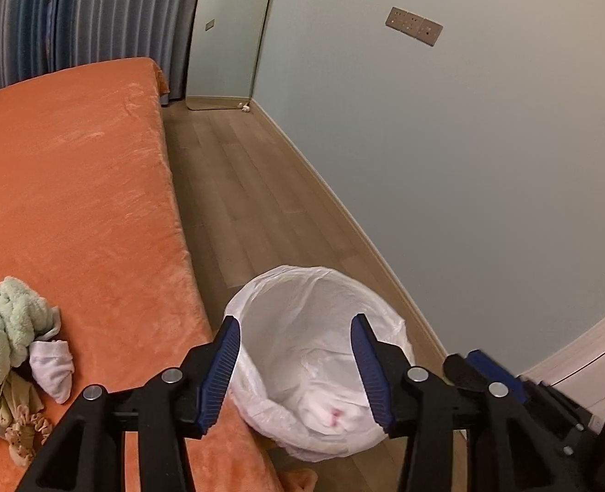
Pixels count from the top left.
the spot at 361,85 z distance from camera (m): 1.03
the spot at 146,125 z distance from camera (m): 0.59
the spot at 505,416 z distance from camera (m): 0.06
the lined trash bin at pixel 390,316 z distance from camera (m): 0.39
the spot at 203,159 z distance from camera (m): 1.35
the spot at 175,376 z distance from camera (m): 0.08
